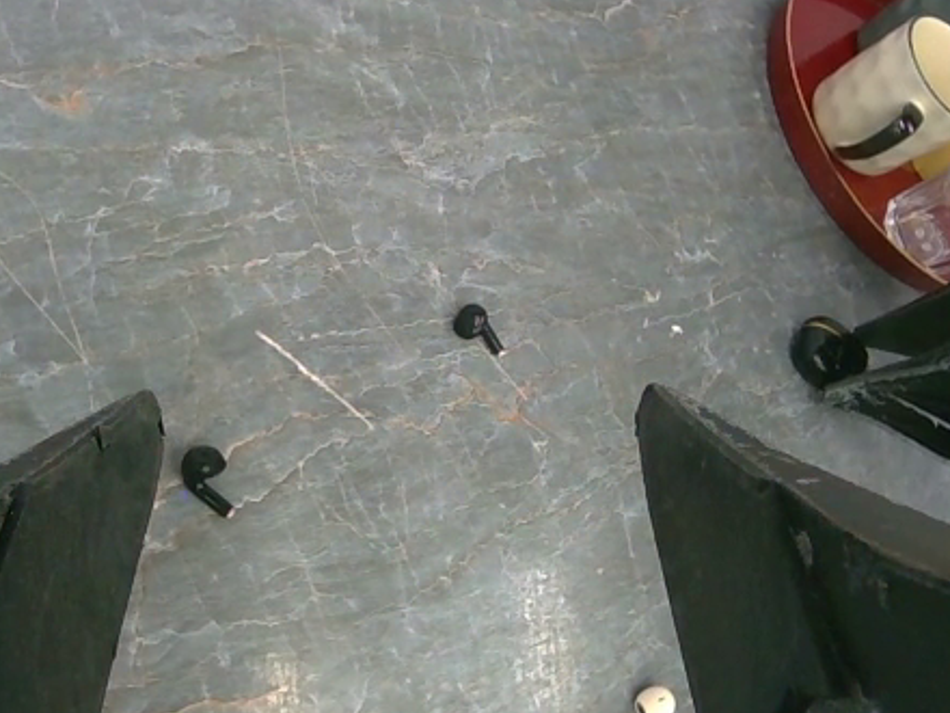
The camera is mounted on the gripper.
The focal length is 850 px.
To get the cream earbud at <657, 705> onto the black earbud at <201, 463>, is the required image direction down or up? -> up
Which direction should the gripper move sideways to give the cream earbud at <657, 705> a wide berth? -> left
Which side should the gripper move toward to decrease its distance from the black earbud at <201, 463>? -> left
